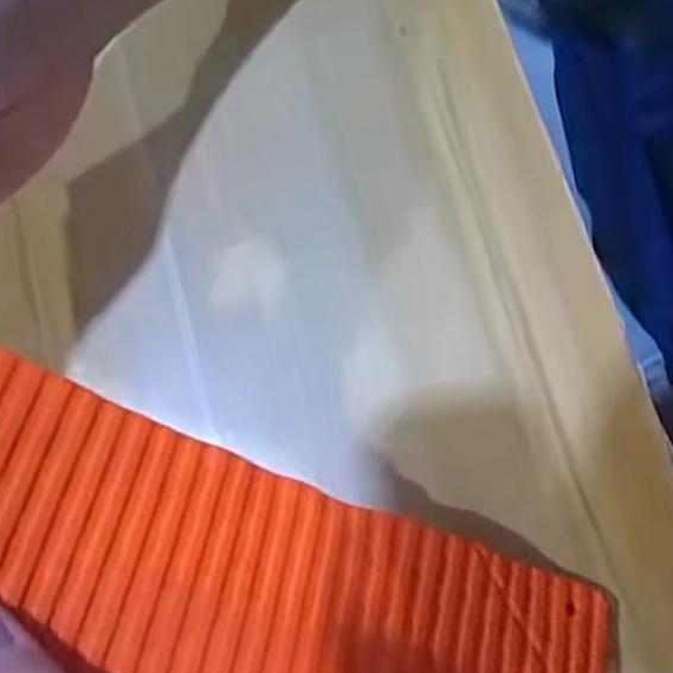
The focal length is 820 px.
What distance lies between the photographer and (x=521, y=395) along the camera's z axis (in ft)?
0.851

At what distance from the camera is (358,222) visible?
286 mm

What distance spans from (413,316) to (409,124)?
2.80 inches

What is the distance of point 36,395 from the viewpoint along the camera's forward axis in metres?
0.191

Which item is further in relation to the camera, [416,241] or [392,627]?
[416,241]

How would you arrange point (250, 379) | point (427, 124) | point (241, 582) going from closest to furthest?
point (241, 582) → point (250, 379) → point (427, 124)

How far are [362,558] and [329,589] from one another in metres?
0.013

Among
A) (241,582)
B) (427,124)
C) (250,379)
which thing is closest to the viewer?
(241,582)

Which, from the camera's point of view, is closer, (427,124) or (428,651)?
(428,651)

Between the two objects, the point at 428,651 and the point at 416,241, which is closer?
the point at 428,651

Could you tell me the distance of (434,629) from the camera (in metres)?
0.215

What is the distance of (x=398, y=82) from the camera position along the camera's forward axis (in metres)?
0.295

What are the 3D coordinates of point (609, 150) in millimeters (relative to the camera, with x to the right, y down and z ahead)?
(127, -86, 384)

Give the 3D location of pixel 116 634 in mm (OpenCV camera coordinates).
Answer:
(-48, 65, 178)

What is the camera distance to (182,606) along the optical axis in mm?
188

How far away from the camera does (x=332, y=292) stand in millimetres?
276

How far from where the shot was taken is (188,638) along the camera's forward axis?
186 mm

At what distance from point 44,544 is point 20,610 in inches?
0.58

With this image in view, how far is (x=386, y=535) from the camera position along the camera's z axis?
0.222 m

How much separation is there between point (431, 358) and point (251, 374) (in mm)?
58

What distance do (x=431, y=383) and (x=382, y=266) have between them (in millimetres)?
45

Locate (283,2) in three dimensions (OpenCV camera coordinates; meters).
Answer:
(-0.019, -0.120, 0.303)
